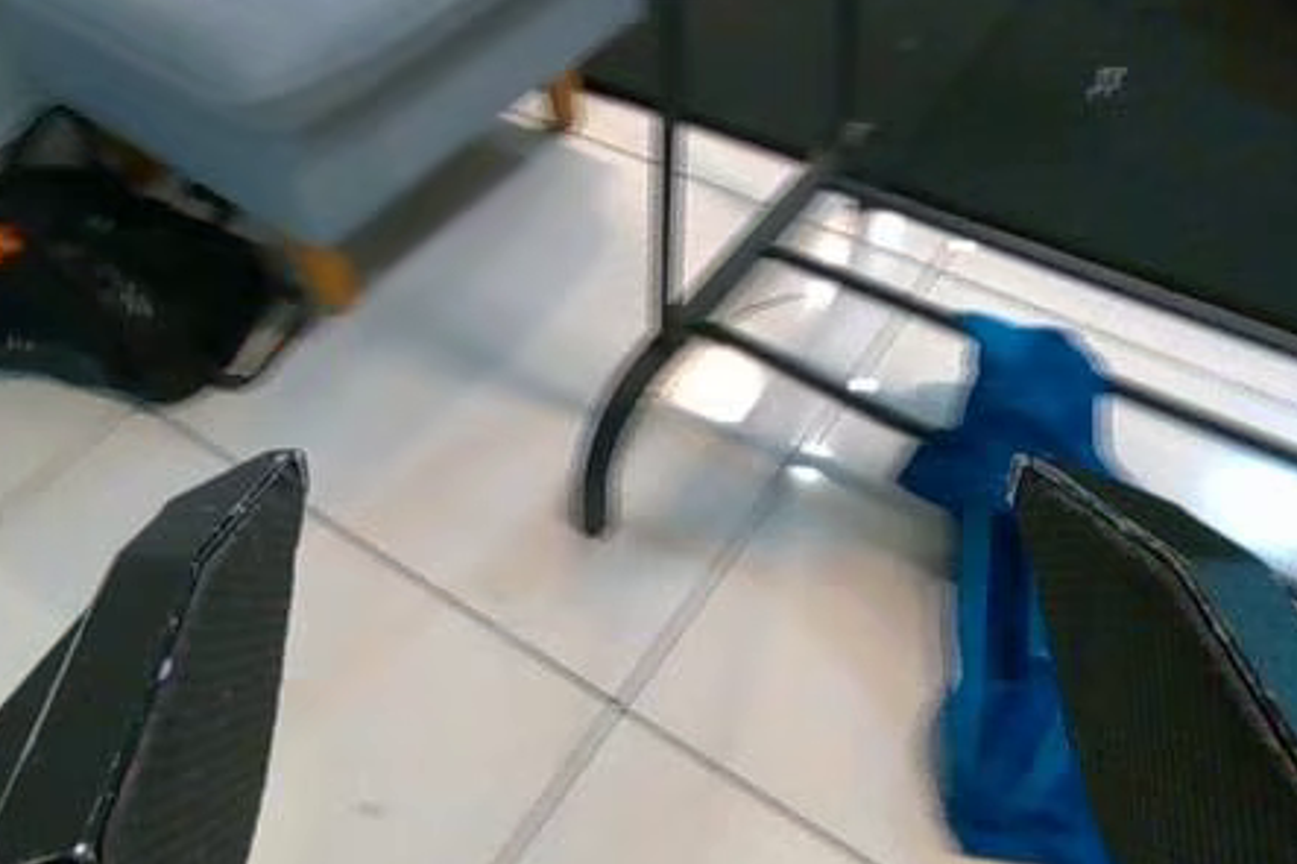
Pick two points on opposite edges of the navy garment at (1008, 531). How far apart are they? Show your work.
Physical size ≈ 38.2 cm
Edges: (998, 322), (1025, 863)
Apparent size = √((1025 − 998)² + (863 − 322)²) = 542 px
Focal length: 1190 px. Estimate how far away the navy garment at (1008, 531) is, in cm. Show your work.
Depth = focal length × physical size ÷ apparent size = 1190 × 38.2 ÷ 542 = 83.9 cm
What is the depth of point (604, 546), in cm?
98.0
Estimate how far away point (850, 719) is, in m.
0.864
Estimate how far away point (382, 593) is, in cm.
96.3
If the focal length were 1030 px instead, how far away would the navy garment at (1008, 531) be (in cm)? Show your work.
Depth = focal length × physical size ÷ apparent size = 1030 × 38.2 ÷ 542 = 72.6 cm
